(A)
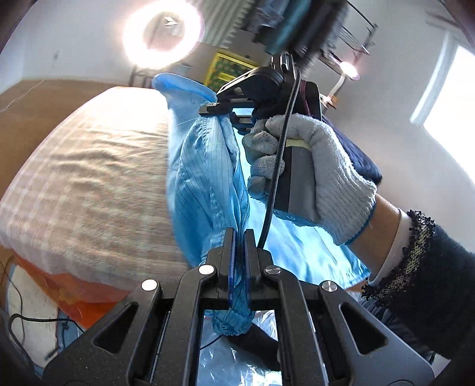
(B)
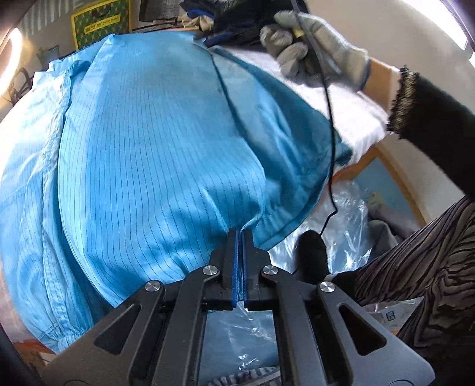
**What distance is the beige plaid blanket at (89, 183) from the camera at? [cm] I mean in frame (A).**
Maybe 20.9 cm.

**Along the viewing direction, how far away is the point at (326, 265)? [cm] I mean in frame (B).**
About 38.6 cm.

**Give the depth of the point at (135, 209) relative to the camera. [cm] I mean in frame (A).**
Estimated at 21.2 cm.

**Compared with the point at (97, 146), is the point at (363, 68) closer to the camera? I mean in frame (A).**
nope

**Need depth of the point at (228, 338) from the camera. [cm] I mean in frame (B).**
Roughly 31.5 cm from the viewpoint.

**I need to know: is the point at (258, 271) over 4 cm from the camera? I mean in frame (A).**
yep

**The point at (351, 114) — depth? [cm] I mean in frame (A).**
About 138.8 cm.

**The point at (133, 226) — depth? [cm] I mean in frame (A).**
The camera is 19.4 cm from the point at (133, 226).

